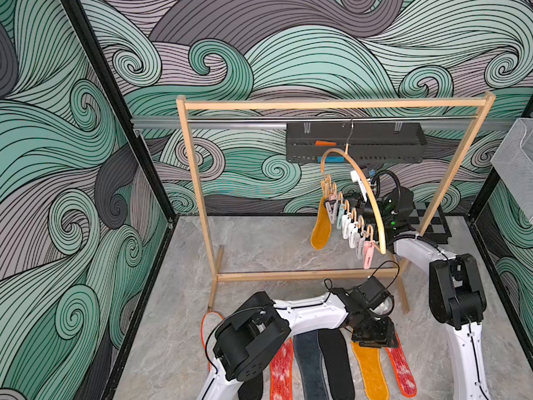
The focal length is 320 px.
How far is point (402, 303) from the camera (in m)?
0.983
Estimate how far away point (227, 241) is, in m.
1.158
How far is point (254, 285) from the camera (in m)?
1.034
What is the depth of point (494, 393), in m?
0.823
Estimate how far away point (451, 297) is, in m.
0.623
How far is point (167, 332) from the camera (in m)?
0.927
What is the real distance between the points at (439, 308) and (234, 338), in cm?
39.9
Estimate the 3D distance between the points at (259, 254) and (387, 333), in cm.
53.3
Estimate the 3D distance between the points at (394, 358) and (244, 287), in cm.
50.4
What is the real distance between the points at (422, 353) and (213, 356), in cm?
58.3
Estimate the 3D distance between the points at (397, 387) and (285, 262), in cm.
51.5
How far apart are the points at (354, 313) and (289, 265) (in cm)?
45.1
